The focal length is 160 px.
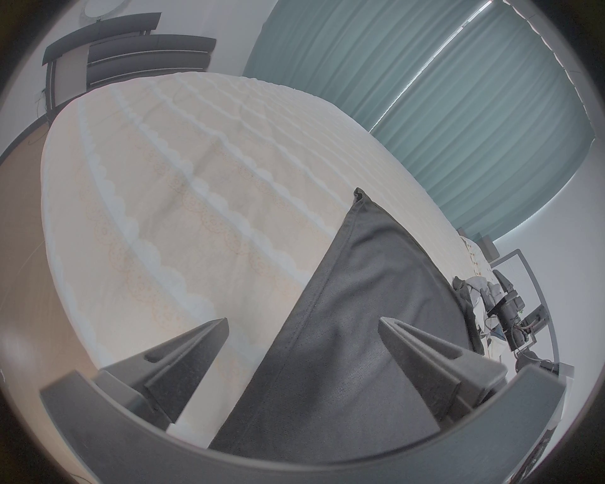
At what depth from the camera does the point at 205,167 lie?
0.15 metres

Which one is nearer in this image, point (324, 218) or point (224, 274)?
point (224, 274)

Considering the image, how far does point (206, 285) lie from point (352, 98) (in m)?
1.76

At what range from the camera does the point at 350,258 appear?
7.42 inches

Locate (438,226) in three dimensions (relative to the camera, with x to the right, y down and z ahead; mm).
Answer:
(611, -72, 603)

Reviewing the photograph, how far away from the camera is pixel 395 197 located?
42.4 cm

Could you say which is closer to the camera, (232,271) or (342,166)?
(232,271)

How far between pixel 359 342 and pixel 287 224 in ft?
0.46

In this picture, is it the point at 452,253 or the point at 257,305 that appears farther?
the point at 452,253

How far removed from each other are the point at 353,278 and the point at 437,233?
592 mm

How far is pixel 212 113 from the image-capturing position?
0.21 m

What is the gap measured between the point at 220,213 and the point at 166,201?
5.1cm

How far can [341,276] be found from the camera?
0.17 metres

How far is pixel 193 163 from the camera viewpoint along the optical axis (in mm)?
148

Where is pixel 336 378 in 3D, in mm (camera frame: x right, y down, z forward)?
(29, 115, 111)

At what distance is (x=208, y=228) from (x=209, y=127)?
0.584 feet

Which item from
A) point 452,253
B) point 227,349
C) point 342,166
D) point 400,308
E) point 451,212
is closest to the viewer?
point 227,349

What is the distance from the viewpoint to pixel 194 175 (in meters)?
0.14

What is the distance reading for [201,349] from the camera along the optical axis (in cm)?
6.1

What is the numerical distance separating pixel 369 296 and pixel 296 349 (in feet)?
0.34

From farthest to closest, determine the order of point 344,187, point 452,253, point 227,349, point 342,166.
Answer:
point 452,253 > point 342,166 > point 344,187 > point 227,349

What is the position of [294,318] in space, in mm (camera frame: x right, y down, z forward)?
(-6, 61, 125)

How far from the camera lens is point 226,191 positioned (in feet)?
0.51
